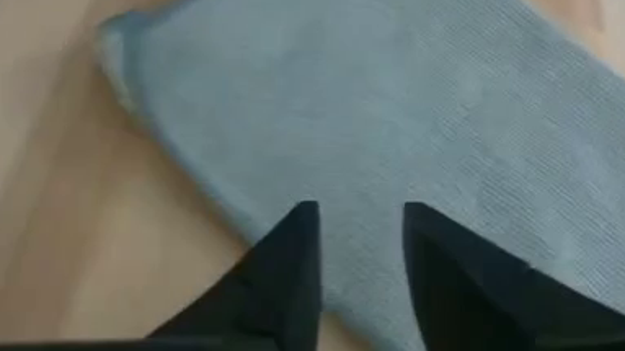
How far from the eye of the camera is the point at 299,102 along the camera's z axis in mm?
177

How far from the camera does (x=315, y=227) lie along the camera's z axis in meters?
0.091

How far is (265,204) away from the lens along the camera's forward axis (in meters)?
0.158

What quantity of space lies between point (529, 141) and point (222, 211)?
4.72 inches

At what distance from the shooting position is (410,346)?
15.3 centimetres

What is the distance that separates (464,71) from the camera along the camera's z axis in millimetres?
204

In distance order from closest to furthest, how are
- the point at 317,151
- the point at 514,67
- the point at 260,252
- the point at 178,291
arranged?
the point at 260,252 < the point at 178,291 < the point at 317,151 < the point at 514,67

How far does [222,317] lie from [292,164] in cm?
10.7

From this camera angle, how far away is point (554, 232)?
18.7cm

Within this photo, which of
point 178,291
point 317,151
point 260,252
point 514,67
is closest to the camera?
point 260,252

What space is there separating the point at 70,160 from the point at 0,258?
30 millimetres

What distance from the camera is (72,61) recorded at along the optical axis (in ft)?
0.523

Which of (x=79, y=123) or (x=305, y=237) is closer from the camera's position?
(x=305, y=237)

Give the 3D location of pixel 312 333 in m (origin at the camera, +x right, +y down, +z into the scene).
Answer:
(0.000, 0.024, 0.082)

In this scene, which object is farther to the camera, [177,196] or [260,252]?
[177,196]

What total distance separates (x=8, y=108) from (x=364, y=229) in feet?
0.356

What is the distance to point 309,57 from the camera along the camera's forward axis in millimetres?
185

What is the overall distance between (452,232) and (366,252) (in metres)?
0.074

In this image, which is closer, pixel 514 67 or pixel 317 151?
pixel 317 151

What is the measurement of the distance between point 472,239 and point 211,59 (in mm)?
116

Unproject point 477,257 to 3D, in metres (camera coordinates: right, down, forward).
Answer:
(0.025, 0.012, 0.079)

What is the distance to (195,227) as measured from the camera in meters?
0.150

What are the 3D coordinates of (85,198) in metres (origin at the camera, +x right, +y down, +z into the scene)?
(-0.061, 0.006, 0.145)
